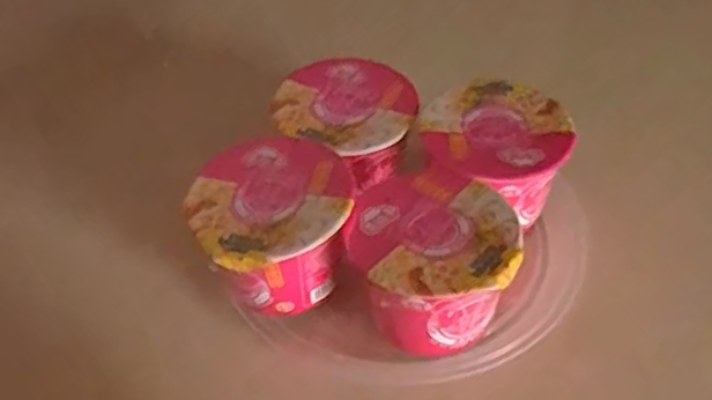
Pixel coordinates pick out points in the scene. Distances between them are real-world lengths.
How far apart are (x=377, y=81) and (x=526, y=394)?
0.761 feet

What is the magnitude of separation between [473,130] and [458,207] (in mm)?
69

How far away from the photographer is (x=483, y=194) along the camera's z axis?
0.445 metres

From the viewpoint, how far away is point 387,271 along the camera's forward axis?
0.405 meters

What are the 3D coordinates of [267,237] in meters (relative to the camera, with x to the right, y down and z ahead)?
(-0.049, 0.021, 0.418)

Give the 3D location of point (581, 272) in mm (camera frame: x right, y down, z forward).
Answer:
(143, 46, 477)

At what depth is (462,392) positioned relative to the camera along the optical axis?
43.1cm

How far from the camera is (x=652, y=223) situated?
1.663ft

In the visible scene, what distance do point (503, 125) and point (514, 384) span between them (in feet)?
0.535

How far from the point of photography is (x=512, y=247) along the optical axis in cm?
41.5

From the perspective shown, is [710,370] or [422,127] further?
[422,127]

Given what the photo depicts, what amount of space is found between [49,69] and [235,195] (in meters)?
0.569

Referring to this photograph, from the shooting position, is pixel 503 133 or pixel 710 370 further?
pixel 503 133

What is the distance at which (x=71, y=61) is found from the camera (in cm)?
91.2

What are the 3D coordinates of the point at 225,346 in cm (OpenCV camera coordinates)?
(-7.9, 8.9, 46.0)

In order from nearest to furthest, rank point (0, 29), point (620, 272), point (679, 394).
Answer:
point (679, 394), point (620, 272), point (0, 29)

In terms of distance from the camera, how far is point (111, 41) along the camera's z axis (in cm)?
93.3

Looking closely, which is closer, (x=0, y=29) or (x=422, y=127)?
(x=422, y=127)

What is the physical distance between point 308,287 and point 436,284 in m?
0.083

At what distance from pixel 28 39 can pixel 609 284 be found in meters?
0.724

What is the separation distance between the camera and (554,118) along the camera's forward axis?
1.626 feet

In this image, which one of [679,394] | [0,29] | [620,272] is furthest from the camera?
[0,29]

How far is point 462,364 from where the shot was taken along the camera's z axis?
441mm
